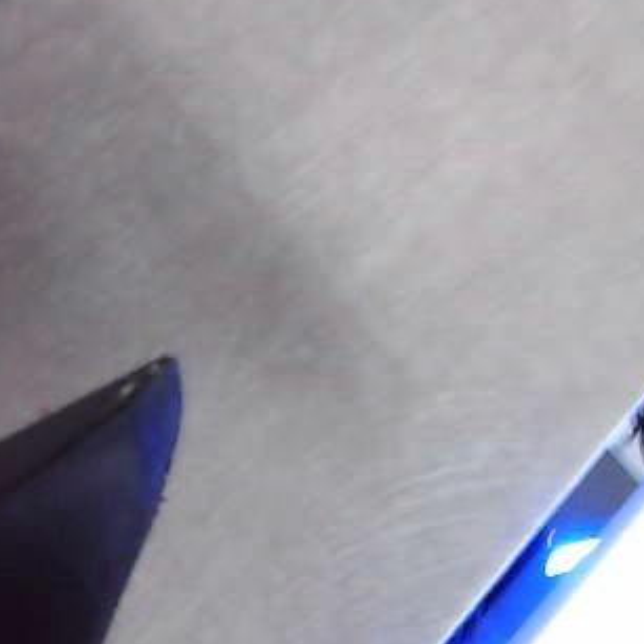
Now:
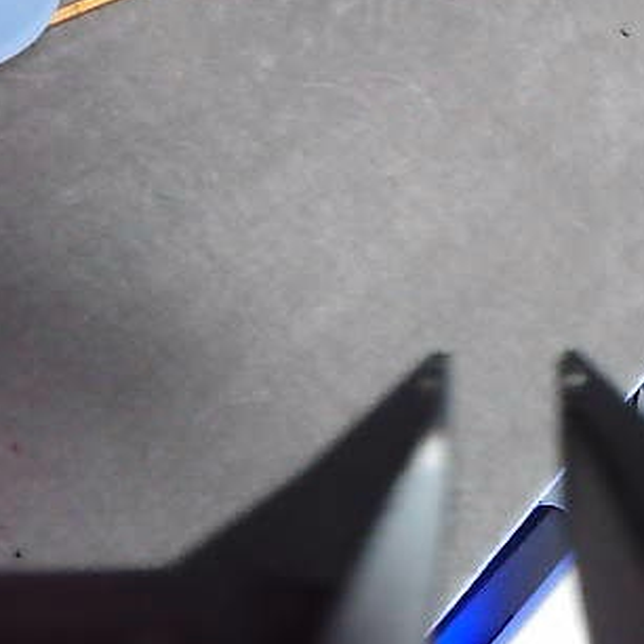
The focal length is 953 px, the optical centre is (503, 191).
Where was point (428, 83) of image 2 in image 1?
[480, 3]
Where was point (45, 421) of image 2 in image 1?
[77, 382]
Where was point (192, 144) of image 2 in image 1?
[225, 74]
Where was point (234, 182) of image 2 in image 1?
[271, 117]
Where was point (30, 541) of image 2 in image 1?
hidden
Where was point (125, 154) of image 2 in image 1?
[152, 86]
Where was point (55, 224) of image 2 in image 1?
[80, 165]
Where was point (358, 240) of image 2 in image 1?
[405, 183]
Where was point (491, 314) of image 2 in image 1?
[546, 263]
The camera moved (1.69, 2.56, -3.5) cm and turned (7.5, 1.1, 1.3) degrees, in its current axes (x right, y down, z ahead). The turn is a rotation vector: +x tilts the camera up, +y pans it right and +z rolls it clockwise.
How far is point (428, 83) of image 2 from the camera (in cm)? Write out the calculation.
In image 1: (480, 3)
Lens distortion: small
With the camera's turn undone = (480, 3) rotated by (-7.5, -1.1, -1.3) degrees = (459, 131)
Shift in y = 131 - 83 = 48 px
Pixels from centre = 131 - 191 = -60 px
Depth = (focal length · move down - pixels from centre · move ahead) / shift = (953 · 2.56 - (-60) · (-3.5)) / 48 = (2439.68 - 210) / 48 = 2229.68 / 48 = 46.5 cm
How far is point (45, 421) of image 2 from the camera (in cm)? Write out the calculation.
In image 1: (77, 382)
Lens distortion: small
With the camera's turn undone = (77, 382) rotated by (-7.5, -1.1, -1.3) degrees = (45, 529)
Shift in y = 529 - 421 = 108 px
Pixels from centre = 529 - 191 = 338 px
Depth = (focal length · move down - pixels from centre · move ahead) / shift = (953 · 2.56 - 338 · (-3.5)) / 108 = (2439.68 - (-1183)) / 108 = 3622.68 / 108 = 33.5 cm
